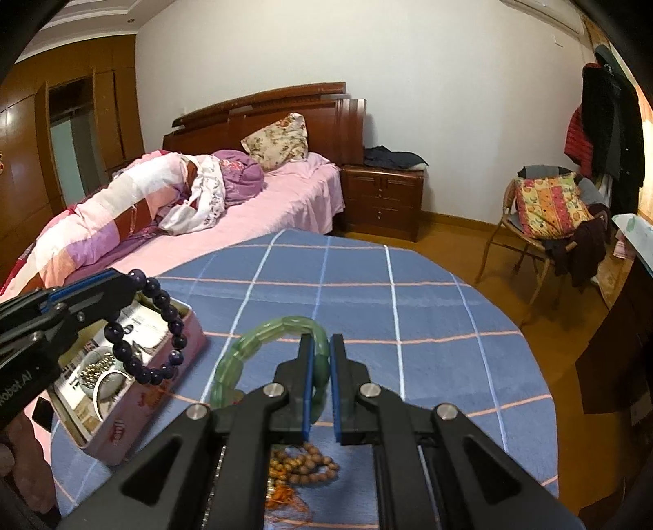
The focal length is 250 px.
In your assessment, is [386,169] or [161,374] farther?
[386,169]

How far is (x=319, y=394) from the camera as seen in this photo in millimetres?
109

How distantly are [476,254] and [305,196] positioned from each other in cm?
119.7

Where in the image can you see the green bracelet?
(261,336)

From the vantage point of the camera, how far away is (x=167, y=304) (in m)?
0.15

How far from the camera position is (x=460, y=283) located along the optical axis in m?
0.30

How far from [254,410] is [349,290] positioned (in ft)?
0.83

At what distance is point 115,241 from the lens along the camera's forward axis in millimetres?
706

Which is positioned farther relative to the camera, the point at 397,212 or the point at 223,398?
the point at 397,212

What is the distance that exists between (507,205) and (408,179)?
61.6cm

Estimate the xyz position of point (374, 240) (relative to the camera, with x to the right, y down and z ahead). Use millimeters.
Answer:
(374, -255, 1615)

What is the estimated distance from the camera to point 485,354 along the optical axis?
212 millimetres

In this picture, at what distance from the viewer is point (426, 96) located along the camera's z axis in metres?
1.30

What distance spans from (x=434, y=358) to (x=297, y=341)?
14.3 centimetres

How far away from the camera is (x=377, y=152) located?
157.8 cm

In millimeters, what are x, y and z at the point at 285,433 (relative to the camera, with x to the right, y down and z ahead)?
(-10, 47, 66)

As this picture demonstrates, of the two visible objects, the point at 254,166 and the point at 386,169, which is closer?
the point at 254,166

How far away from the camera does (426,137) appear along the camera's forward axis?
149.7 cm
